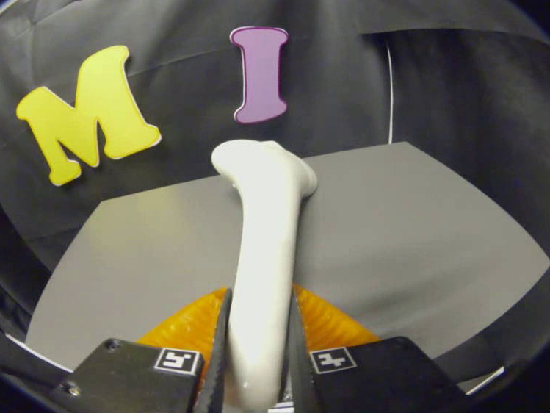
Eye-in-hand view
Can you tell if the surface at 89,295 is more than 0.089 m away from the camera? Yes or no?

Yes

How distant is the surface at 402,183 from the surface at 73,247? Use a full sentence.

The surface at 73,247 and the surface at 402,183 are 0.427 m apart.

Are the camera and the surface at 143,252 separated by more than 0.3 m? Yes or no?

No

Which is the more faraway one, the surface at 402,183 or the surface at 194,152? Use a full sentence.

Of the two, the surface at 402,183 and the surface at 194,152, the farther is the surface at 194,152.

